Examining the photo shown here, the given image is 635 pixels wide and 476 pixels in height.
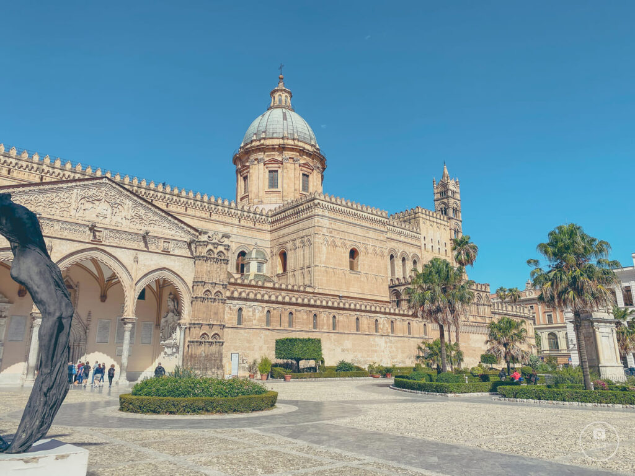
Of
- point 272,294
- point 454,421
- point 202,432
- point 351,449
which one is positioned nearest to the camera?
point 351,449

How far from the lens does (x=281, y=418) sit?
13539mm

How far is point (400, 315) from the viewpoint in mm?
42938

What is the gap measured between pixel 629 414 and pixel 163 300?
89.3ft

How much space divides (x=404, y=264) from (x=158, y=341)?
28111 millimetres

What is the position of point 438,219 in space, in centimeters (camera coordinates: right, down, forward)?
(1453, -219, 5628)

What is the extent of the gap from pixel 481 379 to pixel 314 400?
1378 centimetres

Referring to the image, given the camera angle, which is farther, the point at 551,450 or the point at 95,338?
the point at 95,338

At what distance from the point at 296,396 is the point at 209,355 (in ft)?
33.3

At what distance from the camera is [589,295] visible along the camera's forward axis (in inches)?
843

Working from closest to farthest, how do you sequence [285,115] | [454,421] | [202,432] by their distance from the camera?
1. [202,432]
2. [454,421]
3. [285,115]

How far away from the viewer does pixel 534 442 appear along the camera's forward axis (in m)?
9.92

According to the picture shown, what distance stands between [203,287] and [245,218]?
18019mm

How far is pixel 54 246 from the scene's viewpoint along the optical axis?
24875mm

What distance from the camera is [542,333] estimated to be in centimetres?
6819

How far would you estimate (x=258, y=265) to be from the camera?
41.7 m

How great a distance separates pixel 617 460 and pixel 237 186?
4978 cm

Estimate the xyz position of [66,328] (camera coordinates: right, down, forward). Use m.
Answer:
(-3.42, 1.24, 6.41)

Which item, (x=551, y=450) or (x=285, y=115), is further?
(x=285, y=115)

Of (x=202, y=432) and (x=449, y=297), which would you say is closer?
(x=202, y=432)

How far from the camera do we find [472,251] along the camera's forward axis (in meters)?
44.0

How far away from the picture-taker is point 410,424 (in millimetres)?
12664

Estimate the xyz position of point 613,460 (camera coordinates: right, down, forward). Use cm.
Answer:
(528, 396, 838)
